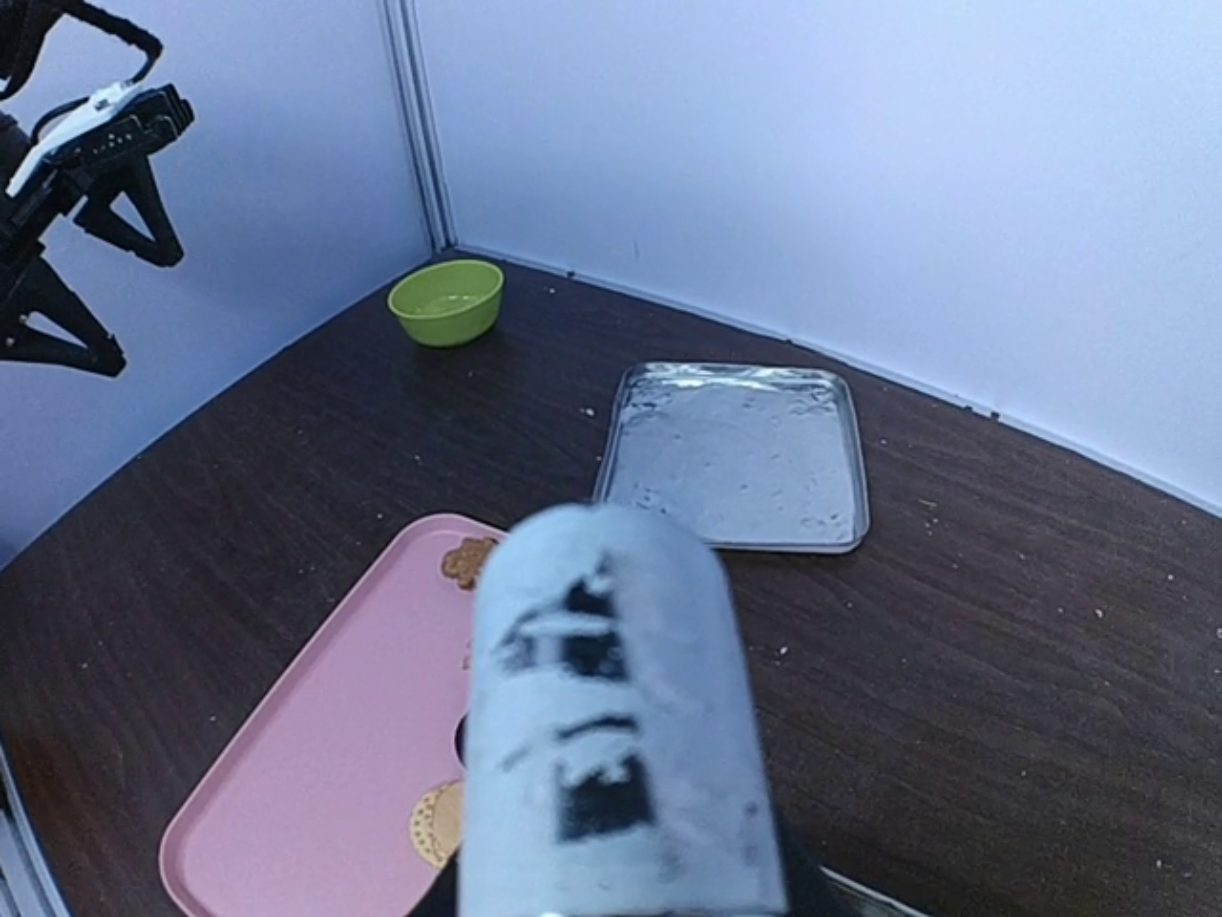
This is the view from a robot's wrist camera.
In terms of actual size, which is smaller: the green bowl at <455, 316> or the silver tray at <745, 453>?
The green bowl
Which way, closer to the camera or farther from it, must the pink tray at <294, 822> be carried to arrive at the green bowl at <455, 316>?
Farther
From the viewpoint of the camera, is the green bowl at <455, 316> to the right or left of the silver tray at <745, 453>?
Left
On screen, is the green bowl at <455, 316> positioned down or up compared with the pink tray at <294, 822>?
Up
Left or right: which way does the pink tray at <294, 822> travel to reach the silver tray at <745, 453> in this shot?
Right
